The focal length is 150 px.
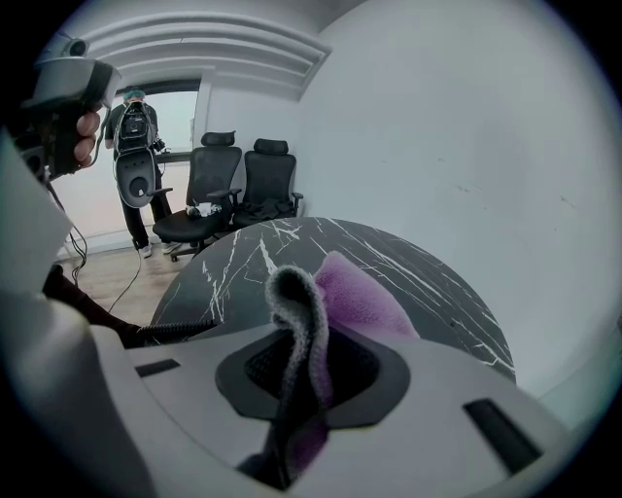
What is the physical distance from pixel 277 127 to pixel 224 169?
2.393ft

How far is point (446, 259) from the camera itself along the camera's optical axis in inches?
17.95

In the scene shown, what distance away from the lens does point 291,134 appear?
1.33m

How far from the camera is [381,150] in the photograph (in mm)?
639

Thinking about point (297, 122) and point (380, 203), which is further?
point (297, 122)

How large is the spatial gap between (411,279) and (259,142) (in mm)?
1618

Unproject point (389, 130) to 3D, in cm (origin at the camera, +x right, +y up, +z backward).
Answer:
(37.3, 58.0, -57.3)

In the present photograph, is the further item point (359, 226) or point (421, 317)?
point (359, 226)

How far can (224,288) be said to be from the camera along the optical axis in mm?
218

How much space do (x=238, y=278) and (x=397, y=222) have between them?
680 millimetres

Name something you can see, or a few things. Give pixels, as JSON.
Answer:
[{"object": "cloth", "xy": [360, 291]}, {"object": "coiled cord", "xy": [160, 333]}]

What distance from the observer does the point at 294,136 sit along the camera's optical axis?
1.36m

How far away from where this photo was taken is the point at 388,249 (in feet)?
1.49

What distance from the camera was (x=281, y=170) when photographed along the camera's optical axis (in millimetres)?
1358

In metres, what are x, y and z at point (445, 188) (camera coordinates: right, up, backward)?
(0.502, 0.225, -0.428)

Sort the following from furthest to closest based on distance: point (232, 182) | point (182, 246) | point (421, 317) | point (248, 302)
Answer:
1. point (232, 182)
2. point (182, 246)
3. point (421, 317)
4. point (248, 302)

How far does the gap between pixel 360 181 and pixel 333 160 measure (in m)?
0.31

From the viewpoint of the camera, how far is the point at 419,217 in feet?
1.78
